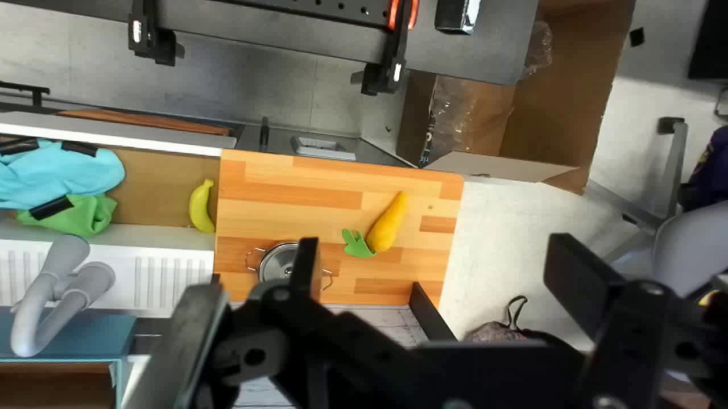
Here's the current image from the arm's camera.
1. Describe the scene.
A camera looks down on a toy kitchen-like setup with a wooden surface holding a small metal pot and a yellow toy with a green end. To the left are a banana-like yellow item, blue and green cloths and a grey curved tap. Black gripper parts fill the lower part of the view, and an open cardboard box sits on the pale floor.
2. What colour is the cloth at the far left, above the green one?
It is light blue.
3. In the actual world, the spot at (404, 175) is how far from the counter at (295, 181)? In millimetres, please. Digits only.
172
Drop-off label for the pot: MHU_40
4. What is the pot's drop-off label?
MHU_40
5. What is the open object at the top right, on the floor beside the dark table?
A cardboard box
